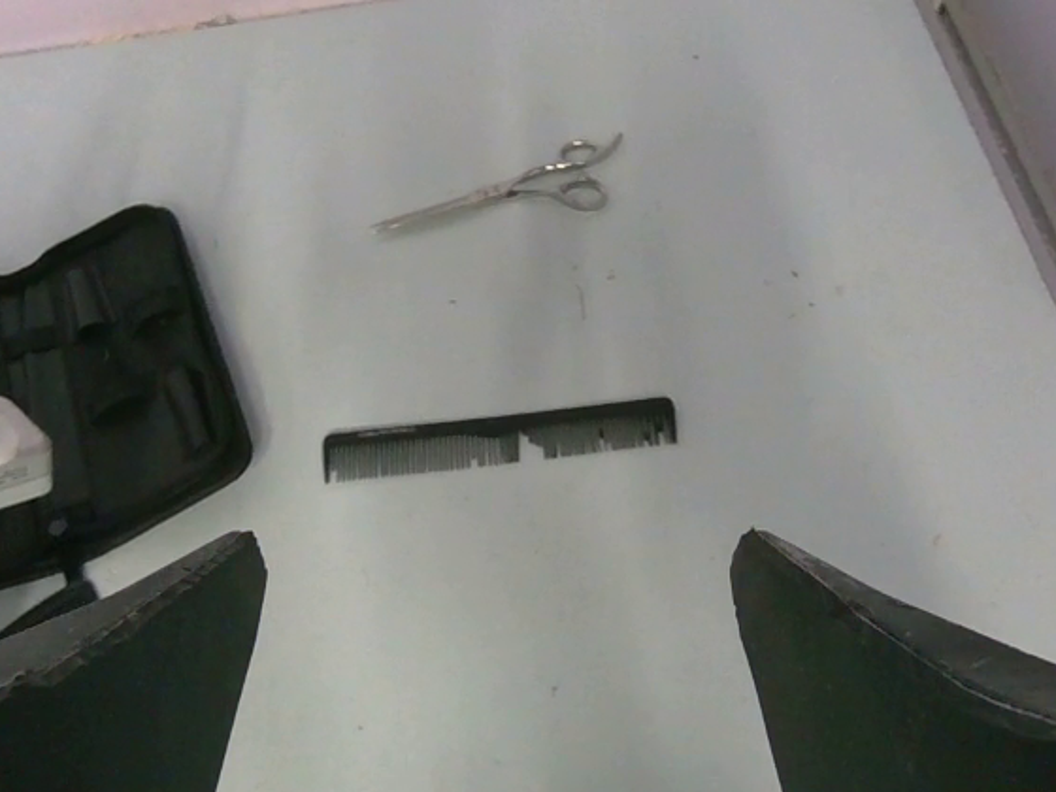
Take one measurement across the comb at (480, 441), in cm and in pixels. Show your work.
Physical size ≈ 18.3 cm
Edge pixels: (325, 458), (676, 421)
Apparent size = √((676 - 325)² + (458 - 421)²) = 353 px
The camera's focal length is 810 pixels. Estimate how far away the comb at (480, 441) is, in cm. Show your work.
Depth = focal length × physical size / apparent size = 810 × 18.3 / 353 = 42.0 cm
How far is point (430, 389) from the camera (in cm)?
44.0
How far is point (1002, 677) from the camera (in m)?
0.080
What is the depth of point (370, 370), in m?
0.451
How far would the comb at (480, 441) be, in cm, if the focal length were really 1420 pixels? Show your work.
Depth = focal length × physical size / apparent size = 1420 × 18.3 / 353 = 73.6 cm
